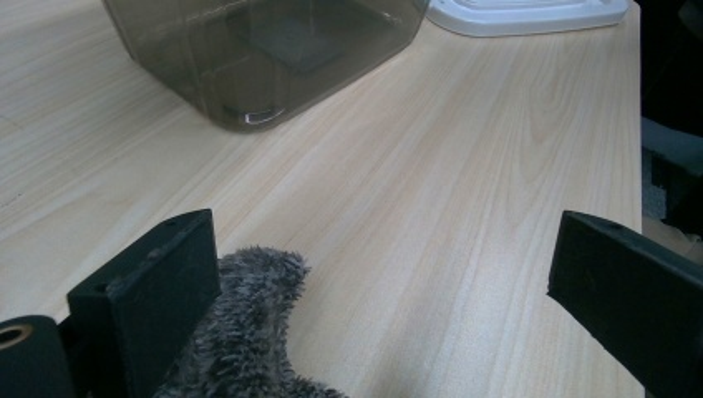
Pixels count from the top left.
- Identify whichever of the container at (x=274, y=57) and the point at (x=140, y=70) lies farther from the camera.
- the point at (x=140, y=70)
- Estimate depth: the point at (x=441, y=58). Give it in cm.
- 28.9 cm
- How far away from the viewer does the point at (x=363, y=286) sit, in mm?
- 161 mm
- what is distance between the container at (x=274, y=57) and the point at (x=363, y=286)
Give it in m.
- 0.118 m
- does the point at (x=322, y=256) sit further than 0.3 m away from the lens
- no
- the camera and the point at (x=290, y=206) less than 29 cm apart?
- yes
